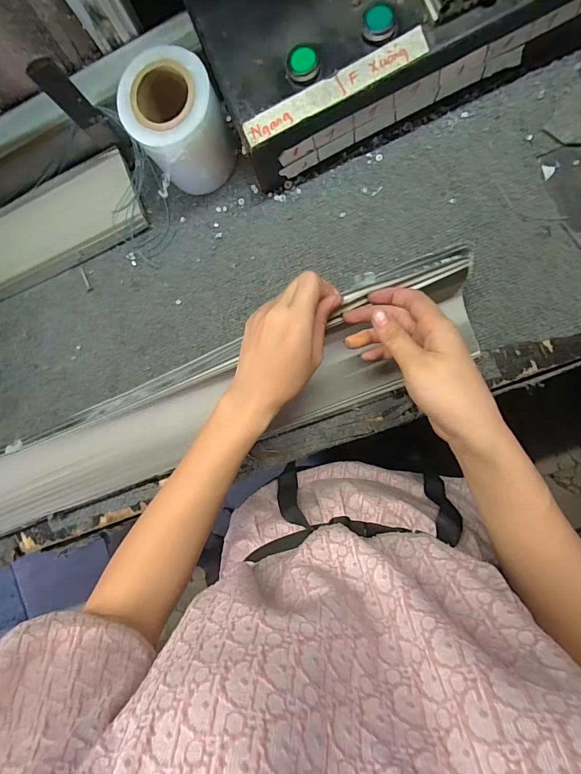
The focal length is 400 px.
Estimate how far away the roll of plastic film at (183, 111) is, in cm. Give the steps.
Edges: (145, 51), (204, 195)
Physical size: about 15.5 cm
Apparent size = sqrt((204 - 145)^2 + (195 - 51)^2) = 156 px
Distance from the camera = focal length * physical size / apparent size = 400 * 15.5 / 156 = 39.7 cm
